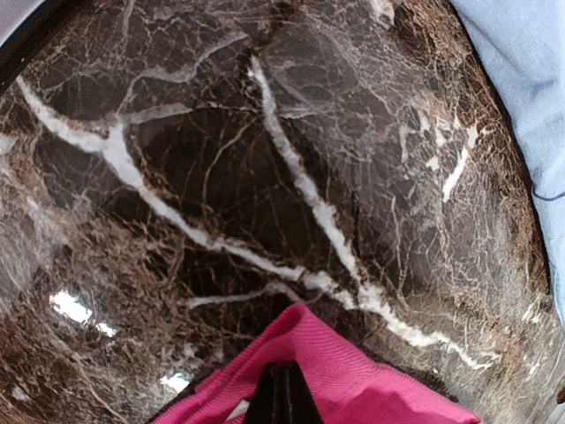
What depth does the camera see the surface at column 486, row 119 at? Around 11.3 cm.
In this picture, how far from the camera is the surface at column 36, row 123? Around 6.5 cm.
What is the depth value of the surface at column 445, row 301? Around 12.2 cm.
